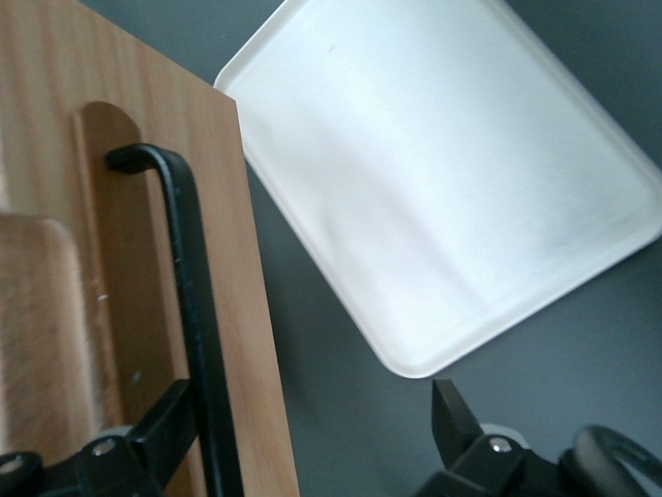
Query: Tell me how far it is between the surface at (x=199, y=296) and the handle bar located at (x=191, y=269). Give it in centimetres.
Result: around 1.0 cm
Query: Can you tell how far the surface at (x=604, y=67) is from the camera (centimetres)?
Result: around 32.4 cm
Query: Depth reading at the handle bar located at (x=191, y=269) (centimetres)?
Result: around 14.0 cm
Query: Can you tell how far the surface at (x=474, y=267) is from the camera (centimetres)?
Result: around 36.2 cm
Query: Is the distance from the camera to the surface at (x=579, y=88) smaller than the distance from the camera to the surface at (x=629, y=449)?
Result: no
Query: Compare the surface at (x=199, y=296) with the surface at (x=548, y=23): which one is closer to the camera?
Result: the surface at (x=199, y=296)
Query: If I'm looking through this camera, how far away is the surface at (x=476, y=165) (centimetres)?
Result: around 35.9 cm
